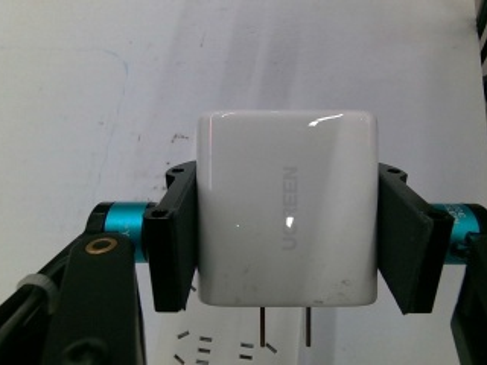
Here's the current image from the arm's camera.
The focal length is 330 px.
**Question:** Determine the physical width of the white UGREEN charger plug.
a) 11 mm b) 21 mm c) 40 mm
**Answer:** c) 40 mm

**Question:** Find the distance between the white UGREEN charger plug and the camera.
a) 17 mm b) 74 mm c) 35 mm d) 156 mm
**Answer:** b) 74 mm

